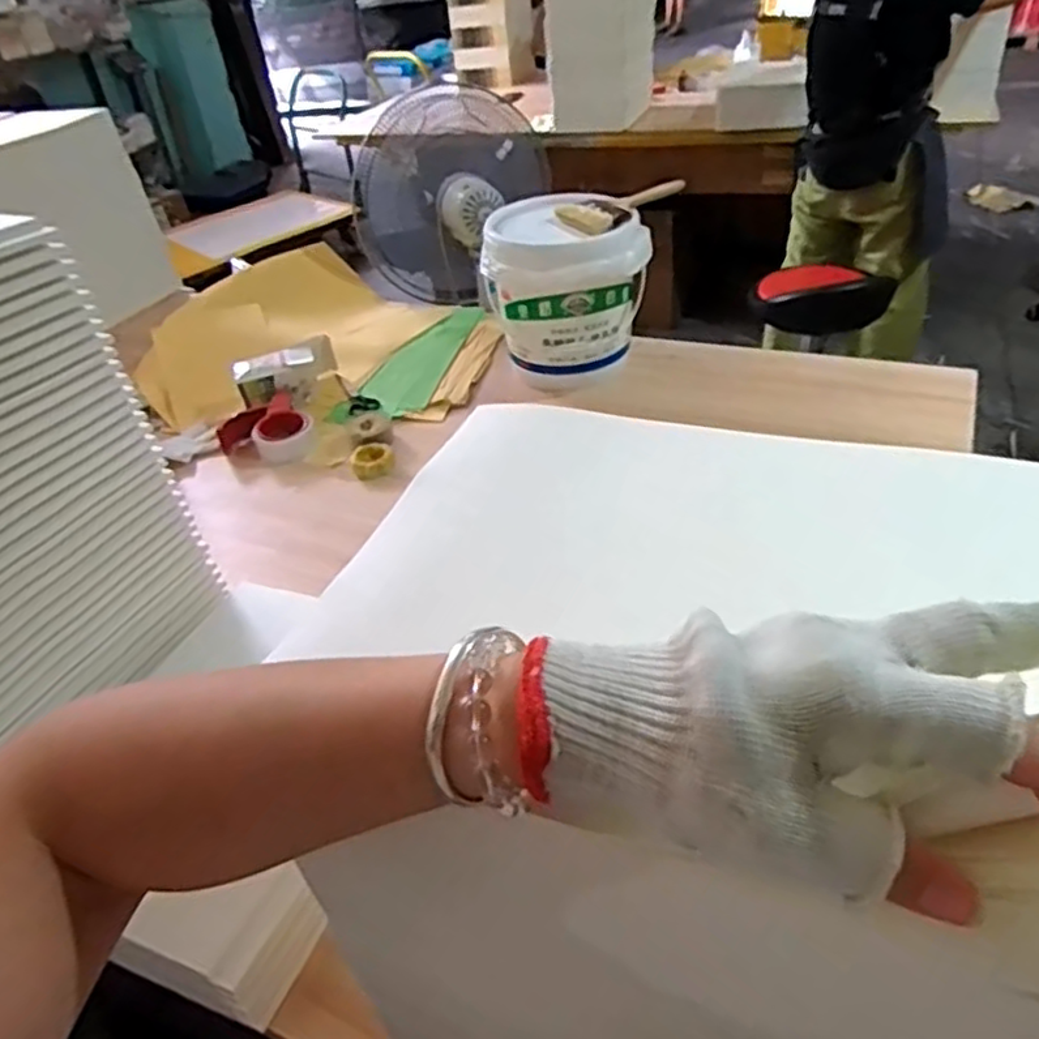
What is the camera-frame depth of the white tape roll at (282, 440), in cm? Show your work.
Opposite edges: (251, 437), (312, 437)
True size across the view ≈ 9.9 cm
Apparent size = 312 - 251 = 61 px
Focal length ≈ 790 px
Depth = focal length · true size / apparent size = 790 · 9.9 / 61 = 128.2 cm
